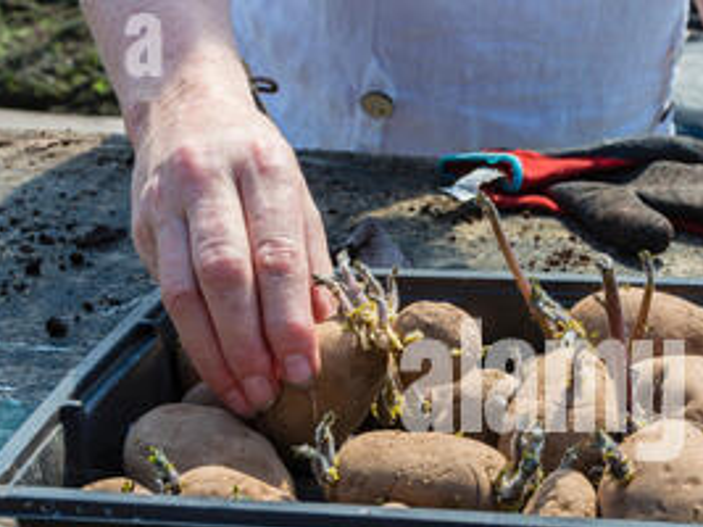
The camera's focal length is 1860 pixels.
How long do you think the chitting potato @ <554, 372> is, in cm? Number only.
12.0
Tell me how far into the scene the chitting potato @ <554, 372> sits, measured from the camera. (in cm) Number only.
83.8
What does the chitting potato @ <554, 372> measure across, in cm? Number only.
4.8
